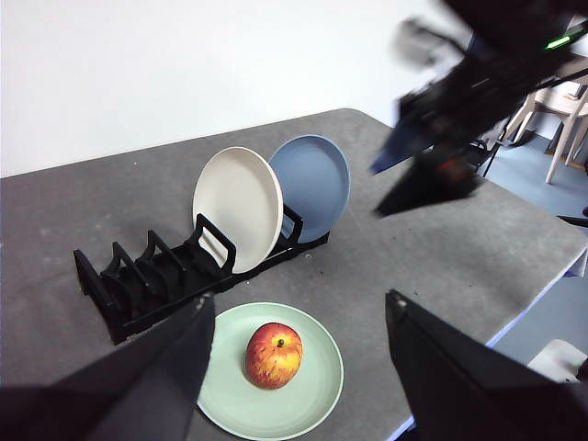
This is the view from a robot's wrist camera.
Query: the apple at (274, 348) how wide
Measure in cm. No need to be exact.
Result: Something like 7cm.
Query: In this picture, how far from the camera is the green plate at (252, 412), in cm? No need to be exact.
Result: Maybe 50cm.
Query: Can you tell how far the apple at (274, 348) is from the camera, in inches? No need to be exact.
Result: Around 20in.
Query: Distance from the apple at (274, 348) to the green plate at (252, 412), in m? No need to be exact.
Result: Roughly 0.08m in a straight line.
